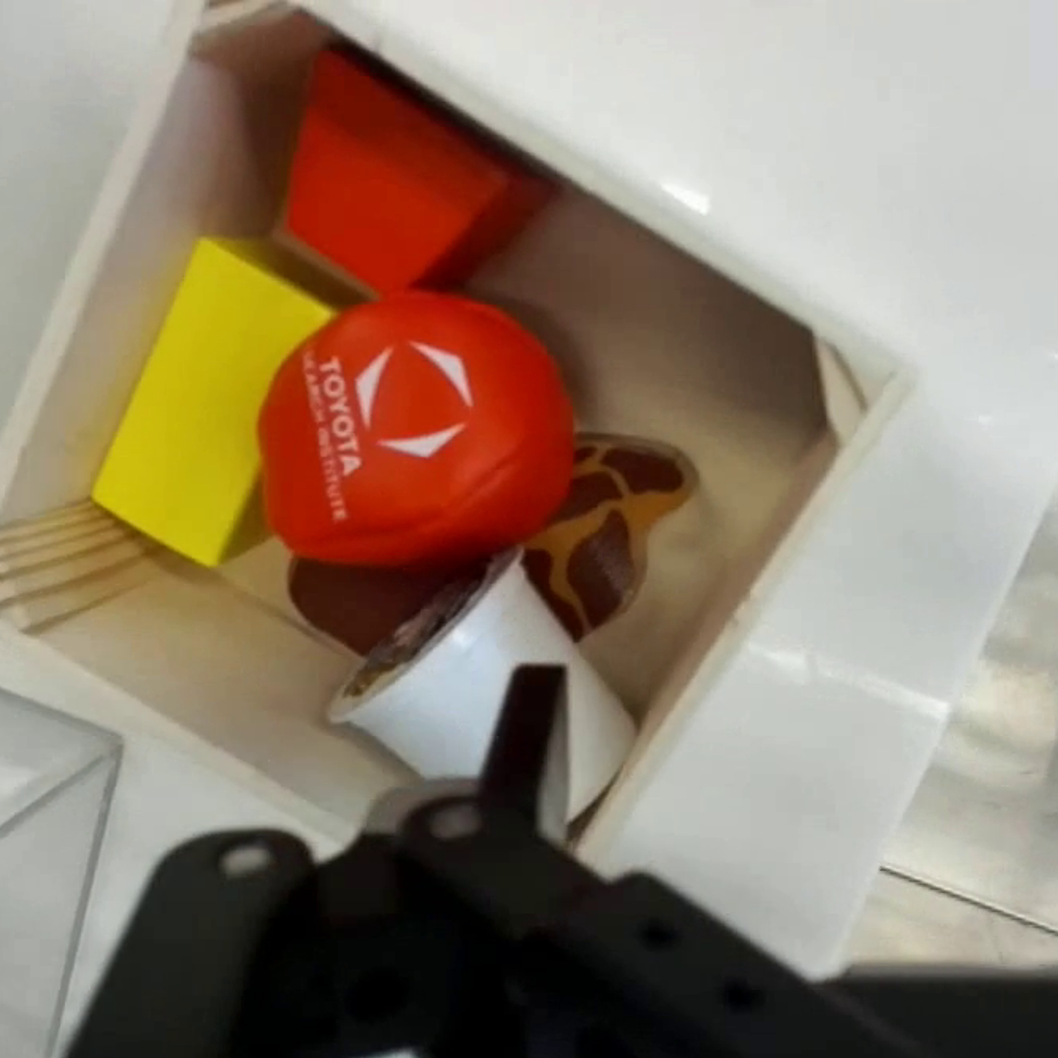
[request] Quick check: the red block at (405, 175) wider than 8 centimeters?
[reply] no
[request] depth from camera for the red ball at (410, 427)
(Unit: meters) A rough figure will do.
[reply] Its depth is about 0.22 meters.
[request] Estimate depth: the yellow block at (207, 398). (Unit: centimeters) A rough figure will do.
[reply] It's roughly 25 centimeters from the lens.
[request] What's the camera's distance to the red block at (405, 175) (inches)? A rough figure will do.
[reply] That's 9 inches.
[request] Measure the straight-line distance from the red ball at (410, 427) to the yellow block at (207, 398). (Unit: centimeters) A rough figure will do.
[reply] roughly 6 centimeters
